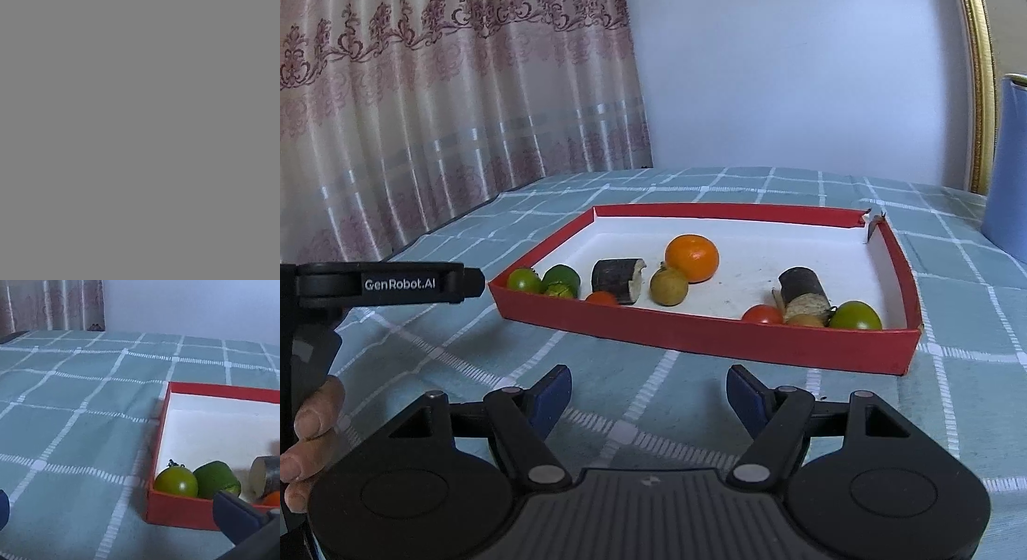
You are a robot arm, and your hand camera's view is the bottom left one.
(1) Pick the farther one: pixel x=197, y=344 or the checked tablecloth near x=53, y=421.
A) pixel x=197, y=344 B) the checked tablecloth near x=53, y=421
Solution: A
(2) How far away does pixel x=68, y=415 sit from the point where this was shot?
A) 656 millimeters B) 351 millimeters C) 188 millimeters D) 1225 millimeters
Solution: B
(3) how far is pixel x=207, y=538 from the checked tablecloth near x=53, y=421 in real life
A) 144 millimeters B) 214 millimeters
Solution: B
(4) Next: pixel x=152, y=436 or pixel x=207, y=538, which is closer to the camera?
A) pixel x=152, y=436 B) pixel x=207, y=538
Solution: B
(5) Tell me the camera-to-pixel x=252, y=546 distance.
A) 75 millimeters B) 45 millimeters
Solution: A
